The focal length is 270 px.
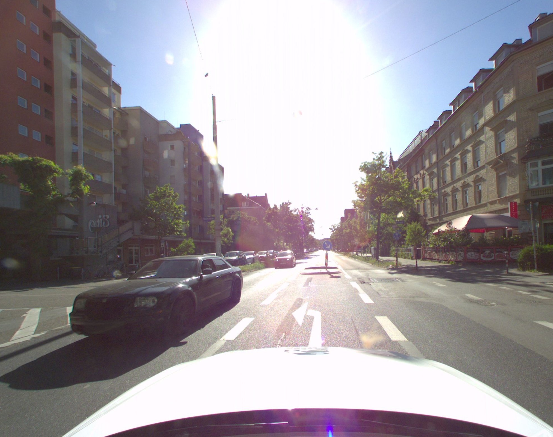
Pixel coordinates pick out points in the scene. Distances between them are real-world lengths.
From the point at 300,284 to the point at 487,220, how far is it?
16830 mm

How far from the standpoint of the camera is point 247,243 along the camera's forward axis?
2931 inches

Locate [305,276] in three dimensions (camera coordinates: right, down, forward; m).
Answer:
(1.60, 3.06, 14.12)

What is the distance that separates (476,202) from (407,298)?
24.9 metres

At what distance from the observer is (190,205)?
48.3 m

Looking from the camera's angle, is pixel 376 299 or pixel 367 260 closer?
pixel 376 299

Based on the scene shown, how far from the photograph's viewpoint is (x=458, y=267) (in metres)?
15.8

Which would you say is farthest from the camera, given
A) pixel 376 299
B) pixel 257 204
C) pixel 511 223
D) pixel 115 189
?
pixel 257 204

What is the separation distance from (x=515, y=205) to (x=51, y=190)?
3483 cm

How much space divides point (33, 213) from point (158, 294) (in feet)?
72.0

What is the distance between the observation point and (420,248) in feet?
87.8

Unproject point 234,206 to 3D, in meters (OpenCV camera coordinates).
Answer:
(-11.04, -3.15, 76.75)

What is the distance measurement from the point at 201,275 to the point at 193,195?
48338 millimetres

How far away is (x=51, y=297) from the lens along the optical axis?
40.0 feet

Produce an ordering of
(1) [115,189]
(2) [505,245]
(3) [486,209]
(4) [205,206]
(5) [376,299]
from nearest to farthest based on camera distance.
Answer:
(5) [376,299], (2) [505,245], (3) [486,209], (1) [115,189], (4) [205,206]

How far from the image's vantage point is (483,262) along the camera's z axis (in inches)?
656

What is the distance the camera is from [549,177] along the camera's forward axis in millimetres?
18478

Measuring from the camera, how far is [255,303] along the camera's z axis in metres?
7.50

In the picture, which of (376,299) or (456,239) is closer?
(376,299)

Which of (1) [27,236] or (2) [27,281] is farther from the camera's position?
(1) [27,236]

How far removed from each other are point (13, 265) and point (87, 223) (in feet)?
22.6

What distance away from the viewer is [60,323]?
672 cm

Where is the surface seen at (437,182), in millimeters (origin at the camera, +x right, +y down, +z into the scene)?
(21326, -4631, 34273)
